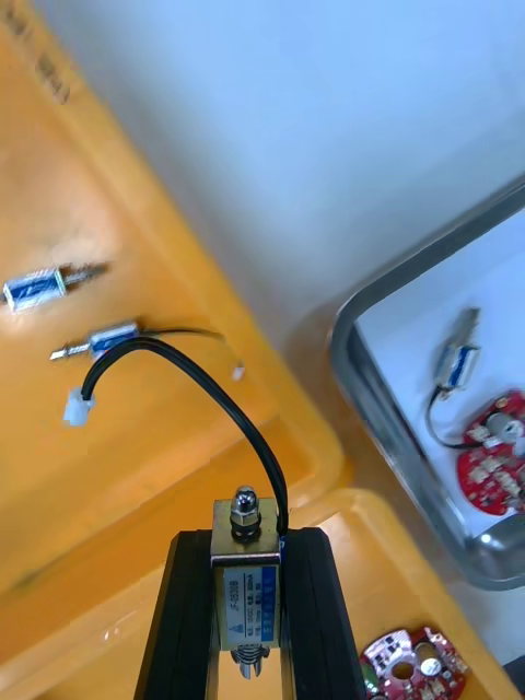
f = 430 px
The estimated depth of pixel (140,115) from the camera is 22.8 centimetres.
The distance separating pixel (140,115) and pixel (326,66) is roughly 10.3 centimetres.
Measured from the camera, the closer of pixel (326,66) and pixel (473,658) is pixel (326,66).
